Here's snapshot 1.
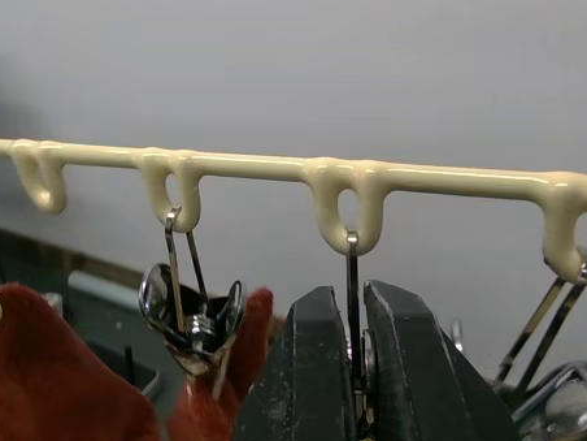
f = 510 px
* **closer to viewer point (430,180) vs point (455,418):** point (455,418)
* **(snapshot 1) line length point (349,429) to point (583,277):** 76 millimeters
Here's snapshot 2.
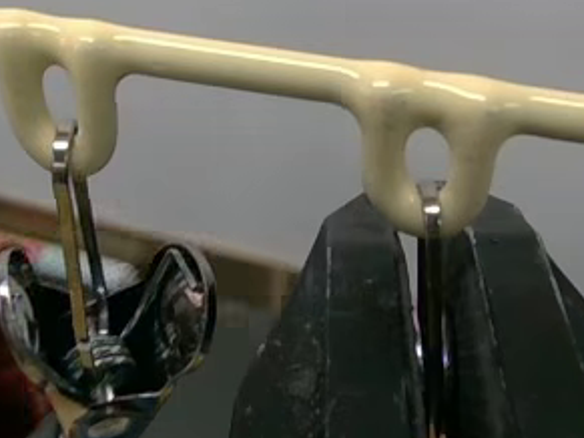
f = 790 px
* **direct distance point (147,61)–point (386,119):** 28 millimeters
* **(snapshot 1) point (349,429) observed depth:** 62 millimeters
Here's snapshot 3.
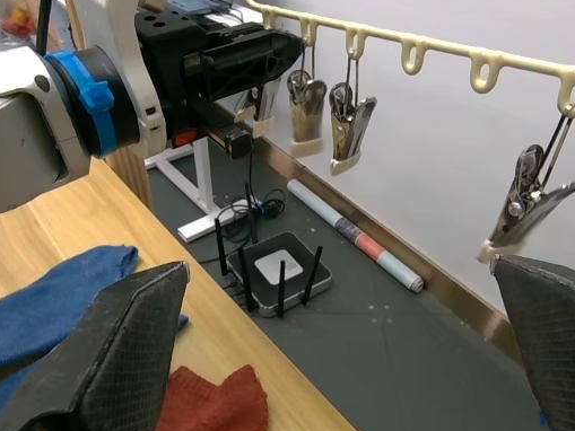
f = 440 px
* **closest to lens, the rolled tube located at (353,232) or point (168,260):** point (168,260)
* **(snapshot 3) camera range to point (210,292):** 417 millimeters
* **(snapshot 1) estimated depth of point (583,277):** 109 millimeters
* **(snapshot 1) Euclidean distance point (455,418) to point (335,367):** 17 millimeters
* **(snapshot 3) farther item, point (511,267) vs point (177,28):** point (177,28)
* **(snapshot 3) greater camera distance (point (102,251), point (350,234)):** point (350,234)
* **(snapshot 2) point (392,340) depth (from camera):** 72 millimeters
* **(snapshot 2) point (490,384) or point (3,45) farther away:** point (3,45)
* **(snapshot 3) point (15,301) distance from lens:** 393 millimeters
